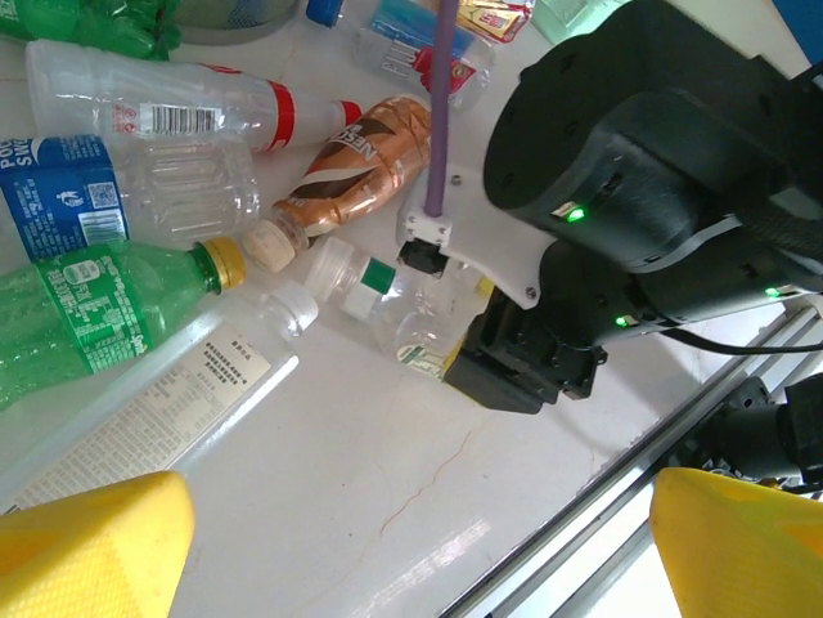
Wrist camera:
(1) If the arm must stay on the far side of the green bottle at pixel 81,312 from the copper-wrapped bottle at pixel 381,151, which side of the green bottle at pixel 81,312 should it be on, right or left?
Solution: Left
(2) From the camera's perspective, is 'to the right of the copper-wrapped bottle at pixel 381,151' a wrong description of where the green bottle at pixel 81,312 is?
Solution: Yes
(3) In a re-render with exponential distance fog, which would show weaker contrast, the green bottle at pixel 81,312 or the copper-wrapped bottle at pixel 381,151?
Solution: The copper-wrapped bottle
